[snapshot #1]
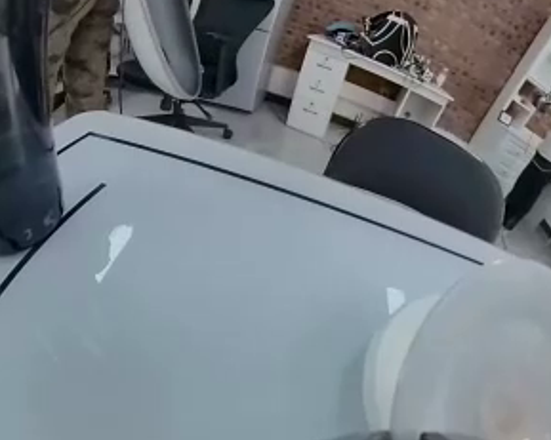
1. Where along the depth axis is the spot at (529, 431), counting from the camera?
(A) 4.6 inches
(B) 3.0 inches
(B)
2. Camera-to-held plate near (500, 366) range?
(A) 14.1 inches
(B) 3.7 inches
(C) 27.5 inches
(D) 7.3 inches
(B)
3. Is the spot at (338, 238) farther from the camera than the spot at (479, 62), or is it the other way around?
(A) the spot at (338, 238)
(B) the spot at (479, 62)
(B)
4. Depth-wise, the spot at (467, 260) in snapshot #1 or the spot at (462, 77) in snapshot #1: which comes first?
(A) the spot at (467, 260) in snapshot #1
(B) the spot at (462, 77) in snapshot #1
(A)
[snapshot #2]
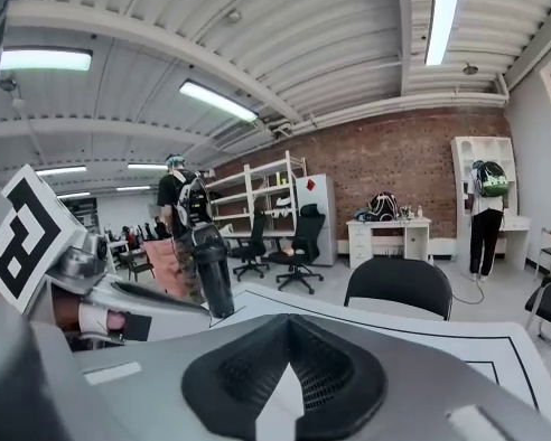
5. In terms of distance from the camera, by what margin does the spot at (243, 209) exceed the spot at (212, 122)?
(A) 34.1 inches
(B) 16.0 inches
(A)
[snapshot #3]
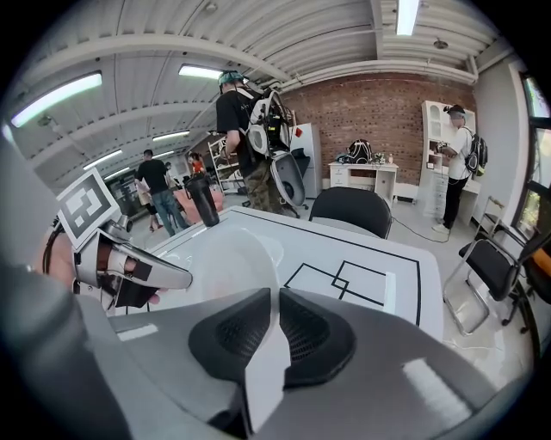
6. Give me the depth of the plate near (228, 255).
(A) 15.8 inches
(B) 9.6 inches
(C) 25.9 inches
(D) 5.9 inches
(D)
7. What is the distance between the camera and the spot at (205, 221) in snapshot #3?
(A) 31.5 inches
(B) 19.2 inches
(B)
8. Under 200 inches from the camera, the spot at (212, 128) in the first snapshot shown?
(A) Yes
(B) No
(A)
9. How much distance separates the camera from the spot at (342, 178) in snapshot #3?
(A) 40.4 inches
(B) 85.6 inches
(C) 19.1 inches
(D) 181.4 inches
(B)
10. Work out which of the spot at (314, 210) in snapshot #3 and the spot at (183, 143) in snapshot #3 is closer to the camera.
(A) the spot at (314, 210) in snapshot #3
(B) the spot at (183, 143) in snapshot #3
(A)
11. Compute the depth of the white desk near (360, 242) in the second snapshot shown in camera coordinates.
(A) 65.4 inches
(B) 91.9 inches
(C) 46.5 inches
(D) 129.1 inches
(B)
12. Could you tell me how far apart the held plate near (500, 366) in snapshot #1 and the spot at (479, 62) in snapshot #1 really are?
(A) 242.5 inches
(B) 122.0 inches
(B)
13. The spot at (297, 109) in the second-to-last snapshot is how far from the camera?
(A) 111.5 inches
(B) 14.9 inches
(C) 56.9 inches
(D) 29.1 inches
(A)
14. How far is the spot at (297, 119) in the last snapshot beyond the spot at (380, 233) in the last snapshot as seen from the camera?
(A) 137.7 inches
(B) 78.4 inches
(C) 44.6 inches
(B)
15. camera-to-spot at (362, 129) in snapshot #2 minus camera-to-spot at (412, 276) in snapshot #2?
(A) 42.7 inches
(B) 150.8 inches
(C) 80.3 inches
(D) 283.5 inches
(C)
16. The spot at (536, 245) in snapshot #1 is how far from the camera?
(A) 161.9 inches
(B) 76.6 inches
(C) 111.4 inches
(B)
